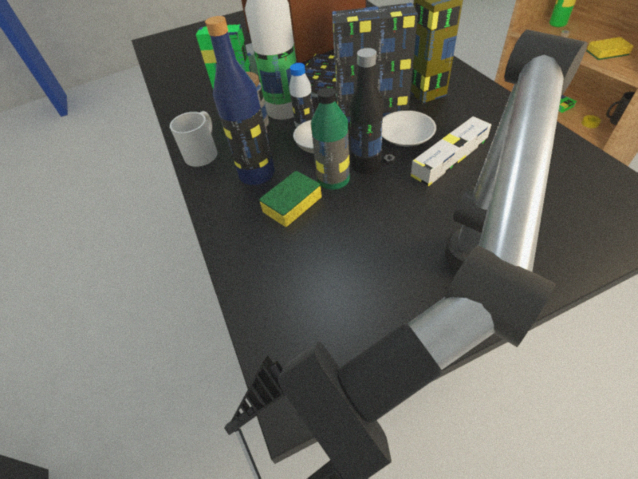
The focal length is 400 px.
The point at (x=222, y=66) and the box @ (x=389, y=46) are 35 cm apart.
From where the picture was taken, the bottle @ (x=239, y=109) is about 67 cm away.
Of the two, the point at (x=302, y=404) and the point at (x=317, y=160), the one nearest the camera is the point at (x=302, y=404).
Comparing the point at (x=324, y=330) and the point at (x=380, y=140), the smaller distance from the camera belongs to the point at (x=324, y=330).
The box @ (x=389, y=46) appears at a camera distance of 78 cm.
